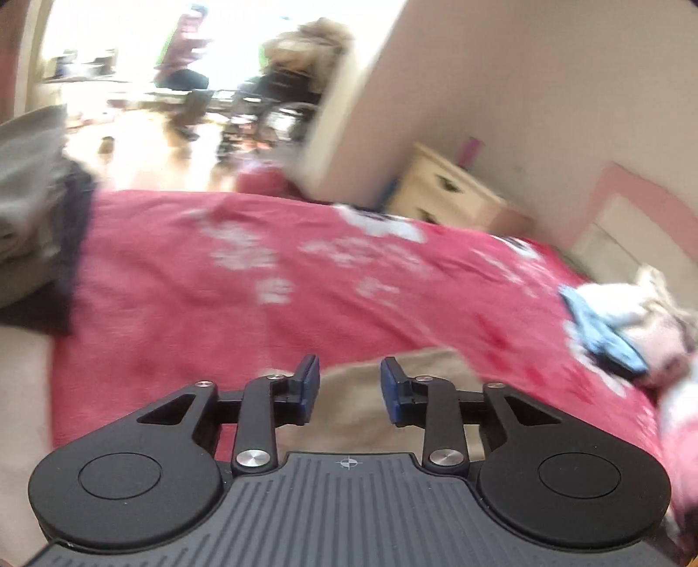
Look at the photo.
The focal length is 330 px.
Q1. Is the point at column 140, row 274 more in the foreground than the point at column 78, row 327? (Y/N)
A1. N

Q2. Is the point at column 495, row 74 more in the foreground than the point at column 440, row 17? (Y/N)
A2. N

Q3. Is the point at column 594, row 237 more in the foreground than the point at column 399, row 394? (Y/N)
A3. N

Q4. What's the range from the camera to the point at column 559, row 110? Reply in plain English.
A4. Depth: 1.173 m.

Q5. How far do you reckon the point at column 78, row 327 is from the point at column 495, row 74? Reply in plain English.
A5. ~1.933 m

